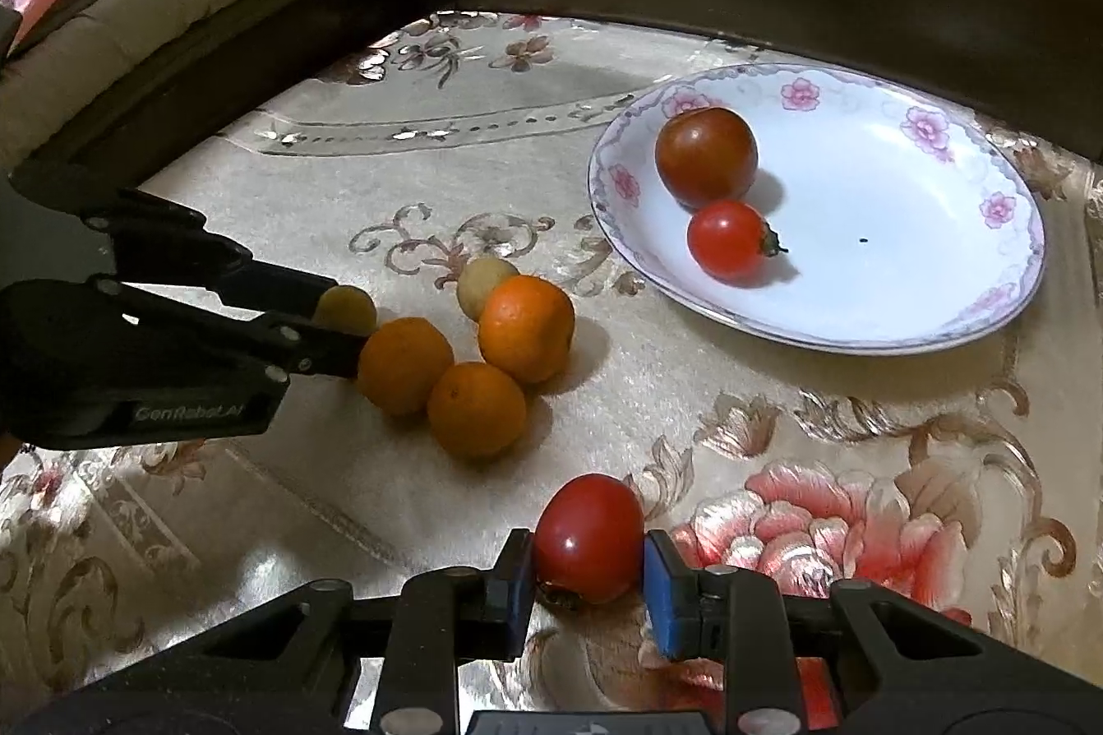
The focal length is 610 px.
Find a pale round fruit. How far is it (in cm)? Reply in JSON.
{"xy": [482, 284], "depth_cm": 21.1}
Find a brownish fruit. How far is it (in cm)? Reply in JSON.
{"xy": [348, 308], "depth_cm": 20.9}
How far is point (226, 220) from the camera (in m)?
0.28
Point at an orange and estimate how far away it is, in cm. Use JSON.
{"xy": [527, 327], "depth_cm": 18.5}
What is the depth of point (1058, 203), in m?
0.23
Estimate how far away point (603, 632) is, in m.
0.16
